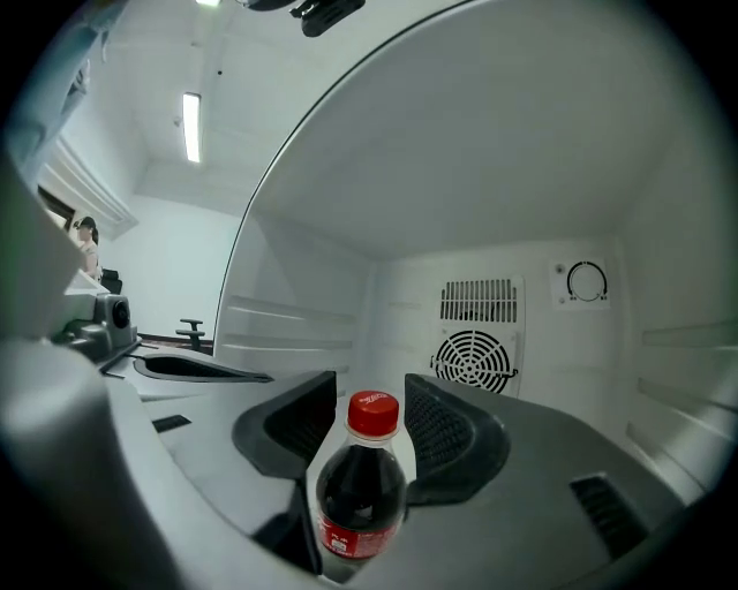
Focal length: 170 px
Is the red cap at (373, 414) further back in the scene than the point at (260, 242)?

no

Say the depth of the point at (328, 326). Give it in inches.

Approximately 10.5 inches.

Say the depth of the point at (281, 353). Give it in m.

The depth is 0.217 metres.

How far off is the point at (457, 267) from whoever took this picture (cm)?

The point at (457, 267) sits about 20.2 centimetres away.

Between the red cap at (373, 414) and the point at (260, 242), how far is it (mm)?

roughly 229 millimetres

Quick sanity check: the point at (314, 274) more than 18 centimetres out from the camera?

yes

